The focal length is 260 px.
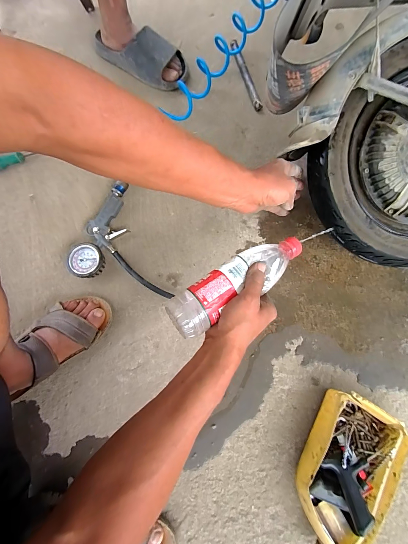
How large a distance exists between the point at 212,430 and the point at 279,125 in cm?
66.3

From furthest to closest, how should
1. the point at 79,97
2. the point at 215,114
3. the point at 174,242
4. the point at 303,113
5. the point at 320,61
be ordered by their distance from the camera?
the point at 215,114, the point at 174,242, the point at 303,113, the point at 320,61, the point at 79,97

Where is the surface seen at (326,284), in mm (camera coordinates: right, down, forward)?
(255, 27, 540)

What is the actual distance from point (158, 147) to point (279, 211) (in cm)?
26.5

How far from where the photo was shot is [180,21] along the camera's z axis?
723 millimetres

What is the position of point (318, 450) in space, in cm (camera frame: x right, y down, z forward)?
(18.6, 29.1, 41.1)

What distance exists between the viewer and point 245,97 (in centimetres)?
65.2

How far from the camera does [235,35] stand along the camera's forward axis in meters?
0.686

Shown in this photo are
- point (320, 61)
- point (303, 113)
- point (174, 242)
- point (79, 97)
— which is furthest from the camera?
point (174, 242)

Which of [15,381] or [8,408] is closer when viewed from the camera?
[8,408]

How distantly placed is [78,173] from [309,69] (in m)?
0.505

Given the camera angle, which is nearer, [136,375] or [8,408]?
[8,408]

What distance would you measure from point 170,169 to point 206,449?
0.468 meters

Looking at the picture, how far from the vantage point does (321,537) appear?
14.65 inches

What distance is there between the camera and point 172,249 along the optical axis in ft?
1.864

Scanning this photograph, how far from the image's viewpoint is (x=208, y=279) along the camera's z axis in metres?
0.350

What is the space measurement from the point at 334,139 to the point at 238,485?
0.594m

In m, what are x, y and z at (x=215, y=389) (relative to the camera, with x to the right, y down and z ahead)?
(0.013, 0.139, 0.301)

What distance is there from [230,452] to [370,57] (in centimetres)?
66.0

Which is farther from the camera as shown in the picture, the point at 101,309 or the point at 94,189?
the point at 94,189

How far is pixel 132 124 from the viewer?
240 millimetres

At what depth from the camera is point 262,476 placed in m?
0.447

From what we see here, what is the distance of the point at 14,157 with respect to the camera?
2.018ft
